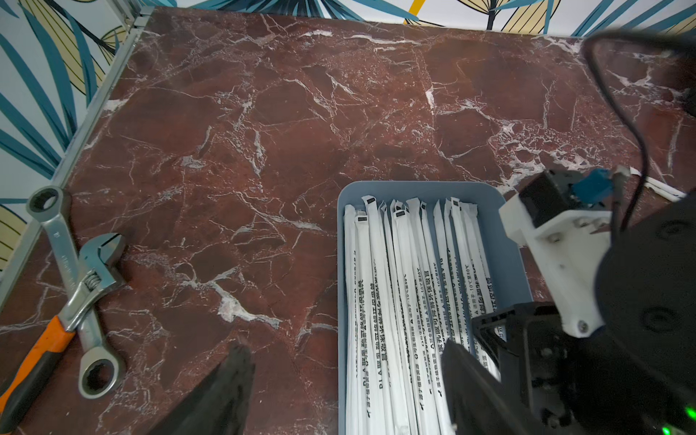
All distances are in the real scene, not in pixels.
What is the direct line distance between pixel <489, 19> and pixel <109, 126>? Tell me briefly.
Roughly 0.638 m in a straight line.
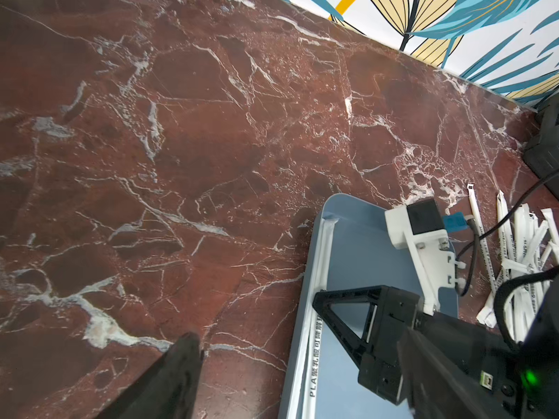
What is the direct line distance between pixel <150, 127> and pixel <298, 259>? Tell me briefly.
Roughly 0.205 m in a straight line.
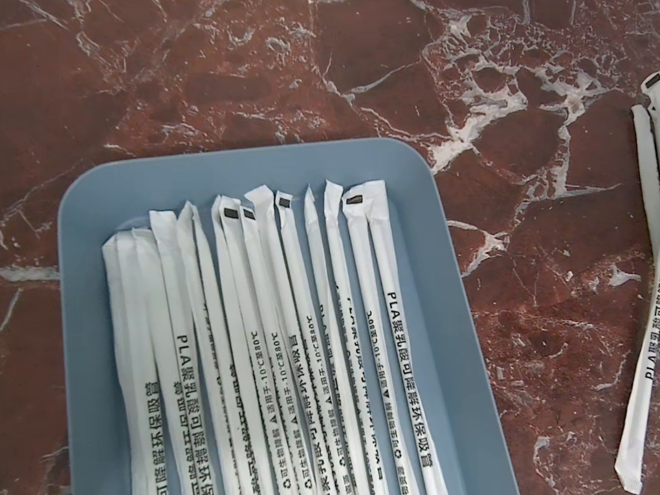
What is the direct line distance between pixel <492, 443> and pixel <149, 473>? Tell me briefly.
Roughly 0.162 m in a straight line.
